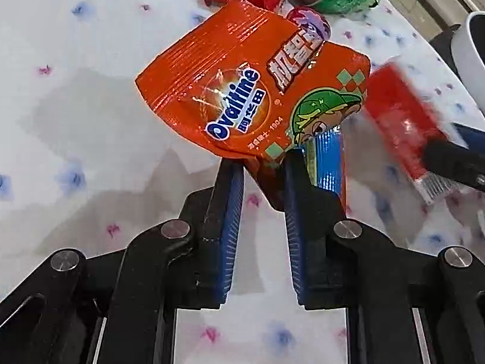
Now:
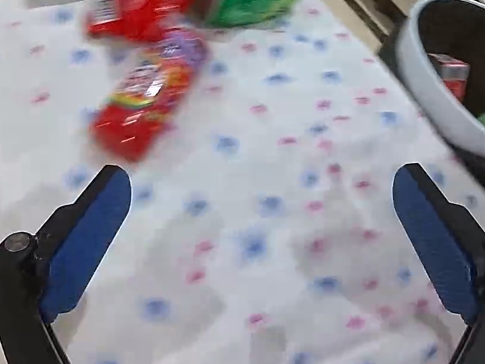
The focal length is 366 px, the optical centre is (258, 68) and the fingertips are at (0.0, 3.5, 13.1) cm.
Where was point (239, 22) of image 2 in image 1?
[340, 10]
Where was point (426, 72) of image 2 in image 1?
out of view
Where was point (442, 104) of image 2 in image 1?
out of view
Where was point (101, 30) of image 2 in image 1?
out of view
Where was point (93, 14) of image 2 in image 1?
out of view
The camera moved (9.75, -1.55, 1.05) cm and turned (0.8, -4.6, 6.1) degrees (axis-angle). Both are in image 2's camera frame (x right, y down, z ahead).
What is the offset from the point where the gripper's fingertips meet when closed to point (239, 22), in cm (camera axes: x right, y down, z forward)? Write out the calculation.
Match in image 1: (340, 10)
Lens distortion: small
Corrected for the turn = (340, 10) rotated by (-0.8, 4.6, -6.1) degrees = (365, 4)
Parallax in x = 365 - 239 = 126 px
Pixels from centre = 365 - 258 = 107 px
Depth = (focal length · move right - pixels from centre · move ahead) / parallax = (366 · 9.75 - 107 · 1.05) / 126 = (3568.5 - 112.35) / 126 = 3456.15 / 126 = 27.4 cm
Right of the camera = (x - centre x) · depth / focal length = (239 - 258) · 27.4 / 366 = -1.4 cm
Down from the camera = (y - centre y) · depth / focal length = (22 - 68) · 27.4 / 366 = -3.4 cm
Offset = (right, down, depth) - fingertips = (-1.4, -3.4, 27.4) - (0.0, 3.5, 13.1) = (-1.4, -6.9, 14.3) cm
Would the fingertips close on that exact spot? no
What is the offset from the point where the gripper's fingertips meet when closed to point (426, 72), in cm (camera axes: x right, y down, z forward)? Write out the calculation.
Match in image 1: out of view, so can't triangulate
Depth ≈ 25.0 cm
Right of the camera ≈ 12.5 cm
Down from the camera ≈ 0.4 cm
Offset = (right, down, depth) - fingertips = (12.5, 0.4, 25.0) - (0.0, 3.5, 13.1) = (12.5, -3.1, 11.9) cm
Would the fingertips close on that exact spot? no
